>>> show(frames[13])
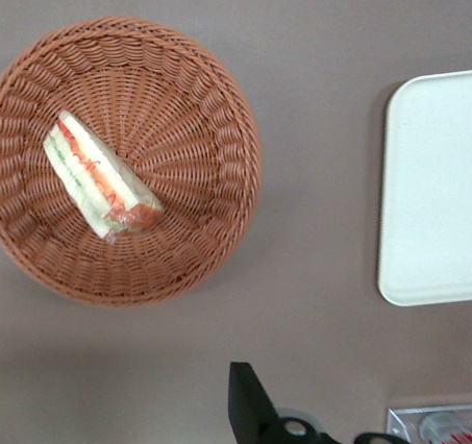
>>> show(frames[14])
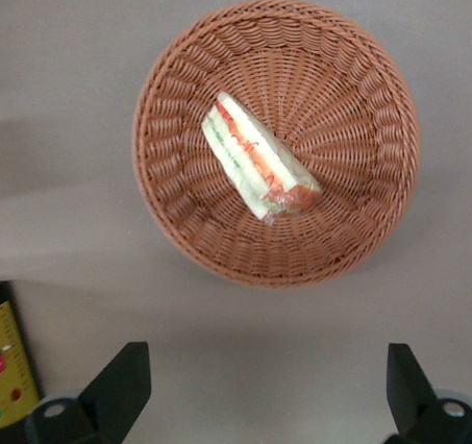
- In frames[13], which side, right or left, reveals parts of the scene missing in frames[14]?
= right
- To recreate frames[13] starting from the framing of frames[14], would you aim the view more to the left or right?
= right
